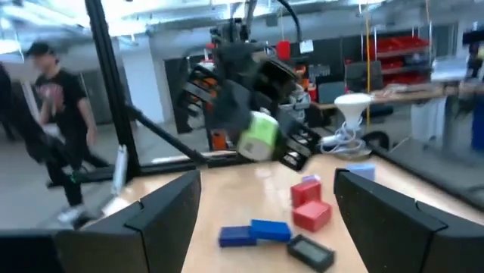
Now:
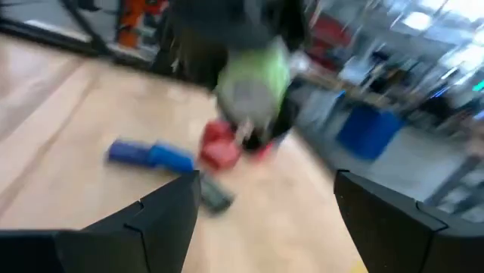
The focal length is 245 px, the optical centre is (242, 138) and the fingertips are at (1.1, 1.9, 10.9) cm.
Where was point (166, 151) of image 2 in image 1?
[263, 222]
